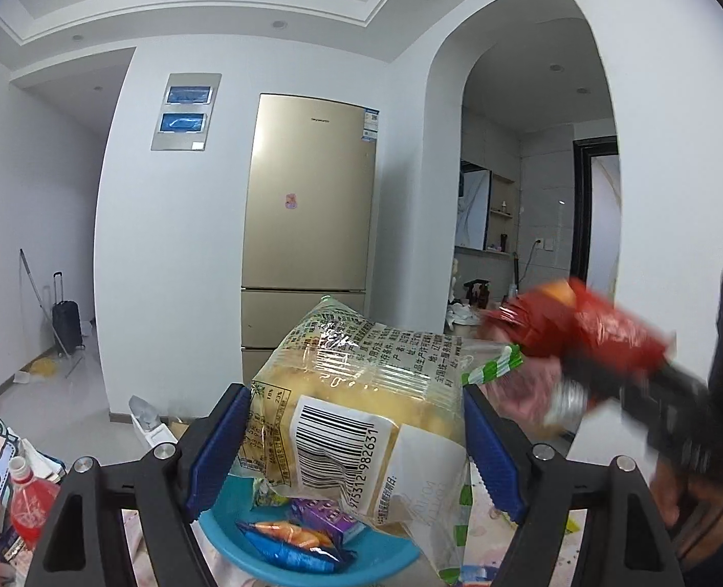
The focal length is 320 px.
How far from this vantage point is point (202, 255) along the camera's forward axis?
153.0cm

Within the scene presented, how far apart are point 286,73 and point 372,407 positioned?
1.98 m

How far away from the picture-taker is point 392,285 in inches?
65.69

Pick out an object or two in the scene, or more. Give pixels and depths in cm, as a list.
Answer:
- blue basin [232, 541]: 24.9 cm
- bread packet [354, 408]: 9.4 cm

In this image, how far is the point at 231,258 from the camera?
1.59 meters

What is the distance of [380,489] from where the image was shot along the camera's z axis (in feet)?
0.29

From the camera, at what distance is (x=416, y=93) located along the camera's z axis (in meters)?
1.42

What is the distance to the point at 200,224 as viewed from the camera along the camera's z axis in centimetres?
149.6

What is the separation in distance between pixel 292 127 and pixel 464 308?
4.213 ft

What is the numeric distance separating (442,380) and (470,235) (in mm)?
2200

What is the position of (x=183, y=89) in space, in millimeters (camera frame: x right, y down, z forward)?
(-987, -1164, 1284)

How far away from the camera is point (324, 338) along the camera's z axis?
118 mm

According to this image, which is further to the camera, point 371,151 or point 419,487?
point 371,151

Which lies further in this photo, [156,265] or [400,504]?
[156,265]

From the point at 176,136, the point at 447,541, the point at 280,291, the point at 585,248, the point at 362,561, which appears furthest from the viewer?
the point at 585,248

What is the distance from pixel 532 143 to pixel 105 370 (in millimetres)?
3419

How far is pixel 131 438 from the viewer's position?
4.329ft

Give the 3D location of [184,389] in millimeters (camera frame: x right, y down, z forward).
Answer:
(-1047, 563, 1590)
